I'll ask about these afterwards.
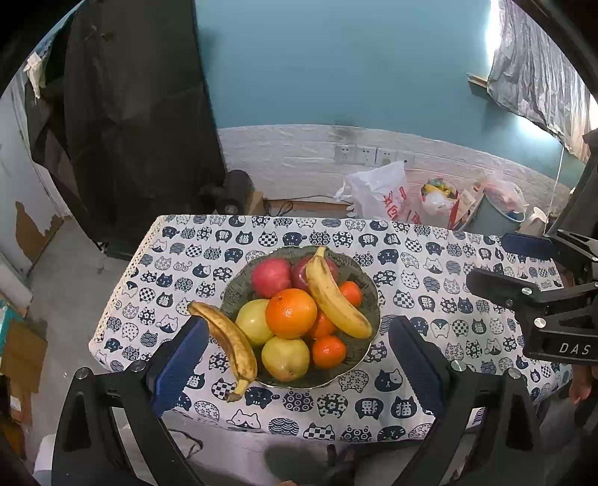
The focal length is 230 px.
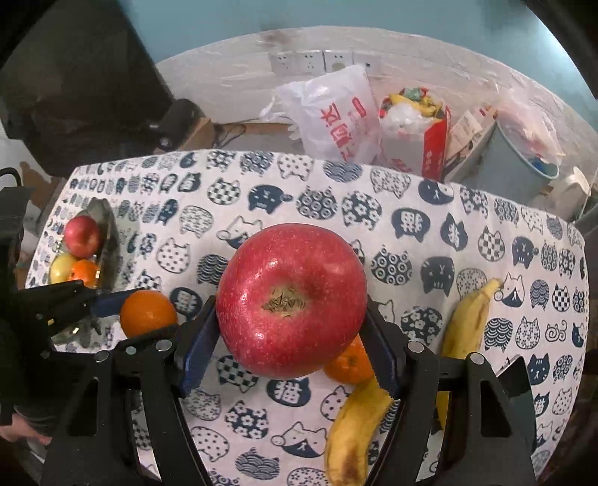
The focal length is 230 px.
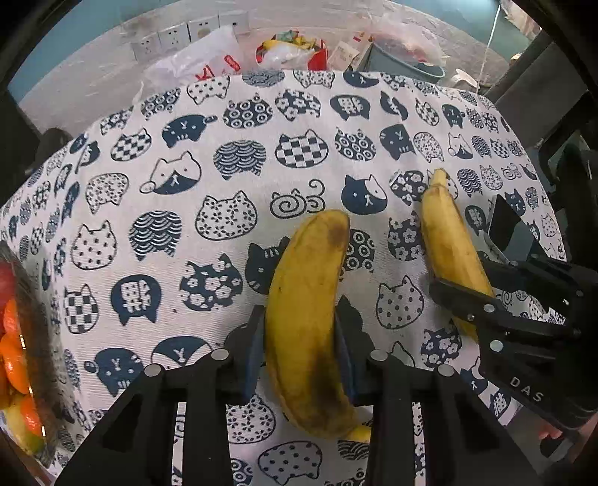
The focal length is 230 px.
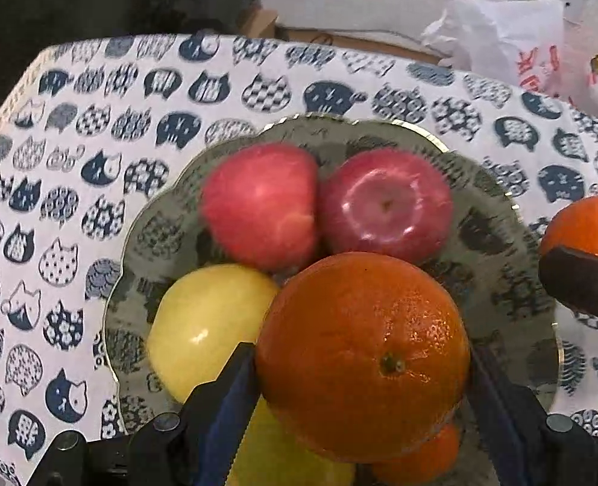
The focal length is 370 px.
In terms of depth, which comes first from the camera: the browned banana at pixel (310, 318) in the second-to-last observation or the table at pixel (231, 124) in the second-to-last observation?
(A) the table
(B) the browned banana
(B)
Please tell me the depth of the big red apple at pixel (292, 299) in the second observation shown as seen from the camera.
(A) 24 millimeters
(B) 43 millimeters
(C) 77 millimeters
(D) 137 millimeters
(C)
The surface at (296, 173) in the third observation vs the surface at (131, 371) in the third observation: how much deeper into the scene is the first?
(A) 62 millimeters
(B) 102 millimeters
(A)
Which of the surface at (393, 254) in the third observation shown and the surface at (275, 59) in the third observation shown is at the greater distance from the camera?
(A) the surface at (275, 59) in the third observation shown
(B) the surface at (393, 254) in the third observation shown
(A)
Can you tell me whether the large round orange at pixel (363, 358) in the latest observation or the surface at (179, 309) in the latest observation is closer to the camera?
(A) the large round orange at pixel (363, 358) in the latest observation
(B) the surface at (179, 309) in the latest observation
(A)
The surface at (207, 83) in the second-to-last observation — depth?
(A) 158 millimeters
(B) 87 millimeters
(A)
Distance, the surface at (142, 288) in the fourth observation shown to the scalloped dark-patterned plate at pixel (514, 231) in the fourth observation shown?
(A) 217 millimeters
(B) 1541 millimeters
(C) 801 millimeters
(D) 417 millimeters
(A)
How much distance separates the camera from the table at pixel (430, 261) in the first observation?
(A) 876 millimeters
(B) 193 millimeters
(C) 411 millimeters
(C)
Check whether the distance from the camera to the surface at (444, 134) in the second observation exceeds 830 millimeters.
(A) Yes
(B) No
(B)
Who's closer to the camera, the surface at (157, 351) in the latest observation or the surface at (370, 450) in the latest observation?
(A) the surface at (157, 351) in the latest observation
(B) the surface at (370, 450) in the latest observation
(B)
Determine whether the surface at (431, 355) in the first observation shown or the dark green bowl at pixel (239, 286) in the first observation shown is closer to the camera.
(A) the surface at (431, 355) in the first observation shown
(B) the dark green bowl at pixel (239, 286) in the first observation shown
(A)
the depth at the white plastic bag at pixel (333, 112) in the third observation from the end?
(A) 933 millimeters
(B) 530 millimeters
(B)
